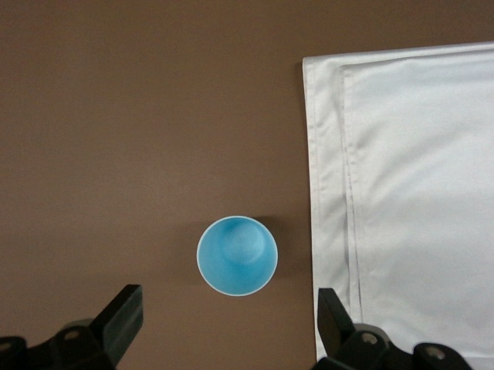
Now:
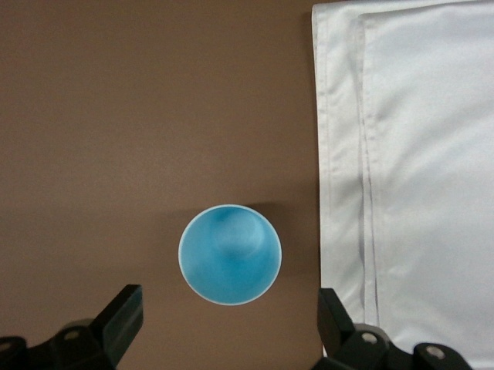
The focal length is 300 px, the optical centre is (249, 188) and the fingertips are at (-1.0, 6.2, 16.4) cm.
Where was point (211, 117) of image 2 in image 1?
[221, 146]
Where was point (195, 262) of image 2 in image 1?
[209, 264]
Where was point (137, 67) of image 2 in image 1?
[161, 106]
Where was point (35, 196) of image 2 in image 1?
[71, 211]
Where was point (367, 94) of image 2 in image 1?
[348, 127]
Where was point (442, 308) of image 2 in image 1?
[416, 306]
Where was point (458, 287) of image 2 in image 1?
[429, 288]
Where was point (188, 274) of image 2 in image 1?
[205, 272]
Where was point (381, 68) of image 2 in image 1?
[359, 107]
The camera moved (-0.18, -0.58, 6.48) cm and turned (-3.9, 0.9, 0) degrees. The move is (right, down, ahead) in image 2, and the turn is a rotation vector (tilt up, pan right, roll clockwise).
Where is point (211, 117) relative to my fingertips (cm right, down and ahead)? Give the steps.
Match in image 1: (221, 146)
Lens distortion: small
With the camera's turn undone = (221, 146) rotated by (3.9, -0.9, 0) degrees = (216, 125)
Shift in y = 125 − 117 = 8 px, too small to triangulate
Estimated depth ≈ 30.3 cm
Right of the camera = (x − centre x) × depth / focal length = (211 − 249) × 30.3 / 300 = -3.8 cm
Down from the camera = (y − centre y) × depth / focal length = (117 − 188) × 30.3 / 300 = -7.2 cm
From the fingertips = (right, down, depth) − fingertips = (-3.8, -7.2, 30.3) − (-1.0, 6.2, 16.4) = (-2.8, -13.4, 13.9) cm
Between the fingers? no
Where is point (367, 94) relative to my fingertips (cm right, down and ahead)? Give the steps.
Match in image 1: (348, 127)
Lens distortion: small
With the camera's turn undone = (348, 127) rotated by (3.9, -0.9, 0) degrees = (344, 106)
Shift in x = 344 − 367 = -23 px
Pixels from centre = 344 − 249 = 95 px
Depth = (focal length × move right − pixels from centre × move ahead) / shift = (300 × (-0.18) − 95 × 6.48) / (-23) = (-54 − 615.6) / (-23) = -669.6 / (-23) = 29.1 cm
Right of the camera = (x − centre x) × depth / focal length = (367 − 249) × 29.1 / 300 = 11.4 cm
Down from the camera = (y − centre y) × depth / focal length = (94 − 188) × 29.1 / 300 = -9.1 cm
From the fingertips = (right, down, depth) − fingertips = (11.4, -9.1, 29.1) − (-1.0, 6.2, 16.4) = (12.4, -15.3, 12.7) cm
Between the fingers? no
